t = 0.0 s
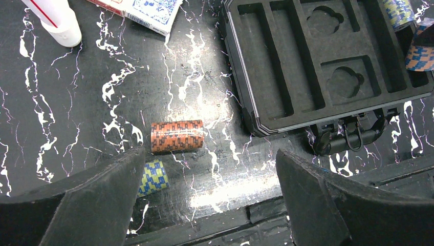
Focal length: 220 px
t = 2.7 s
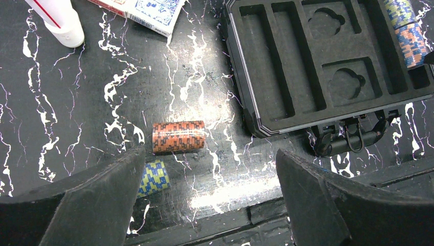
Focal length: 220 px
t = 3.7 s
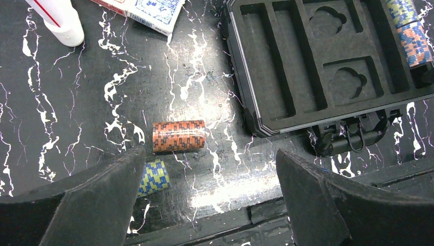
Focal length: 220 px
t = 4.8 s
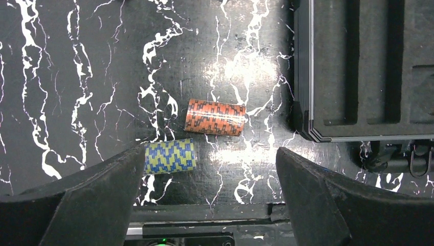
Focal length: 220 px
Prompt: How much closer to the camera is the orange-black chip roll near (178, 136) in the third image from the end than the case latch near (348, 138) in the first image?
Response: 2.4 in

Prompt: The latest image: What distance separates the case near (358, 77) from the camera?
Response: around 9.7 in

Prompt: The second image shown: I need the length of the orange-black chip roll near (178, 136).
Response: around 2.7 in

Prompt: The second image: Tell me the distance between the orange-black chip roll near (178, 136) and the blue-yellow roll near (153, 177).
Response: around 2.3 in

